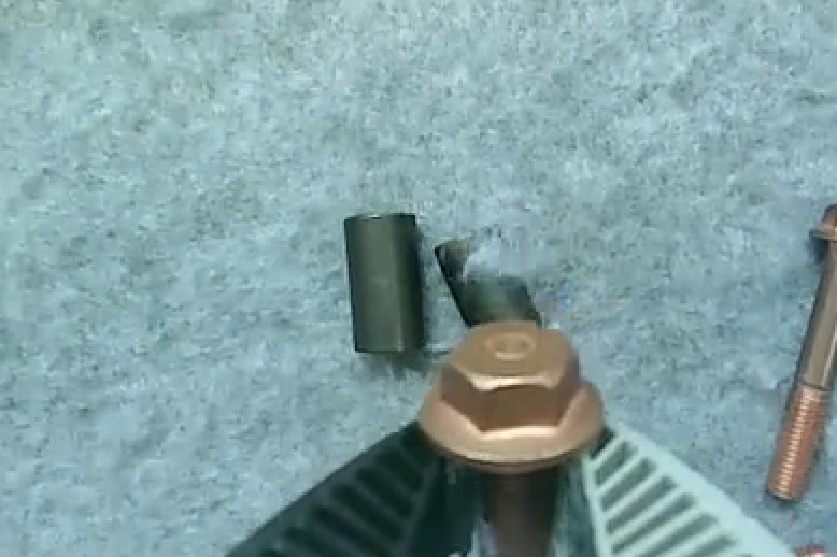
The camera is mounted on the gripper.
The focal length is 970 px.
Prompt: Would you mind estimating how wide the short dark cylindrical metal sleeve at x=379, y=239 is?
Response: 0.7 in.

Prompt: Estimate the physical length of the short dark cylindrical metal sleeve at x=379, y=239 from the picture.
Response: 1.3 in.

